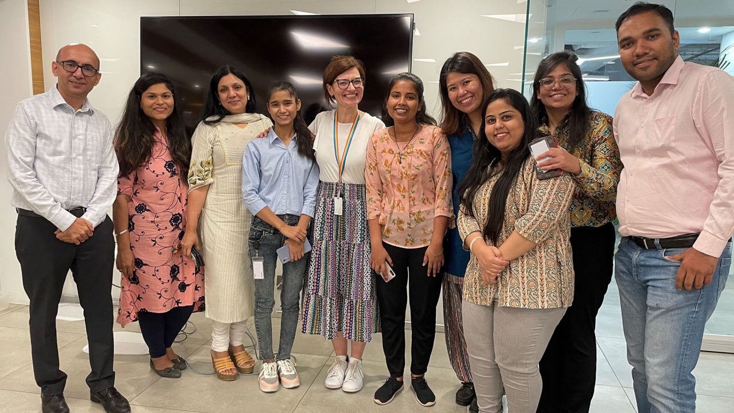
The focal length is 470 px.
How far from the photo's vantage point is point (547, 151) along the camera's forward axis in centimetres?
162

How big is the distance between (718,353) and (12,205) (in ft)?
13.6

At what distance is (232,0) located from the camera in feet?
11.5

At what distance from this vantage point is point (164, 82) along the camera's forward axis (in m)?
2.54

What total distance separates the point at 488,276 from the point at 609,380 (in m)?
1.47

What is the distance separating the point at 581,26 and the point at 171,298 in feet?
8.37

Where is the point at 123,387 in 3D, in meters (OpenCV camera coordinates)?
(-1.34, 0.99, 2.58)

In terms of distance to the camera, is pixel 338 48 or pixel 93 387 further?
pixel 338 48

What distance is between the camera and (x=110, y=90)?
375 cm

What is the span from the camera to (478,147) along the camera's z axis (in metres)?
1.89

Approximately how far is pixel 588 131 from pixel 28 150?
2.39m

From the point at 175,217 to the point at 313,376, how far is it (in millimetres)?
1190

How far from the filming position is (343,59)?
7.73ft

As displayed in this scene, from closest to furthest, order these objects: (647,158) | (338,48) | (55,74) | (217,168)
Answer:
(647,158) → (55,74) → (217,168) → (338,48)

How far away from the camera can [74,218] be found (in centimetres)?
213

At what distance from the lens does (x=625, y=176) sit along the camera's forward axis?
165 cm

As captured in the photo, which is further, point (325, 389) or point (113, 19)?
point (113, 19)

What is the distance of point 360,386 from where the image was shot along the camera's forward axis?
8.41 ft

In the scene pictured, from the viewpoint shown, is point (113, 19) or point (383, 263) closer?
point (383, 263)

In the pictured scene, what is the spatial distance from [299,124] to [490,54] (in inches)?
59.6

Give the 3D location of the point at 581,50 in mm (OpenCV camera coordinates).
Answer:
(1027, -747, 2250)

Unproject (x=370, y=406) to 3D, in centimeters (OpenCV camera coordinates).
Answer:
(2, 102, 240)

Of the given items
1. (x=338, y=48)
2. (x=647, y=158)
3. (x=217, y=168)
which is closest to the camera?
(x=647, y=158)
